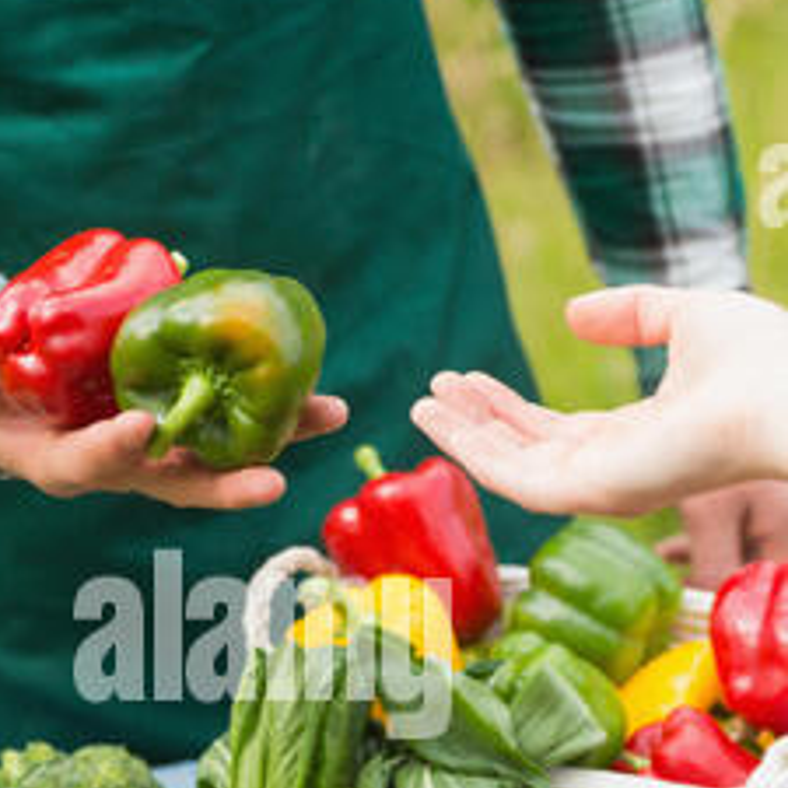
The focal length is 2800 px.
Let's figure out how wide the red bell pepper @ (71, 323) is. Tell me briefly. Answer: 0.09 metres, roughly.
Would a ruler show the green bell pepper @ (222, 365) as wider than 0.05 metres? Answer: Yes
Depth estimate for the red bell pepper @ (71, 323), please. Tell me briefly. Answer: Roughly 1.27 metres.
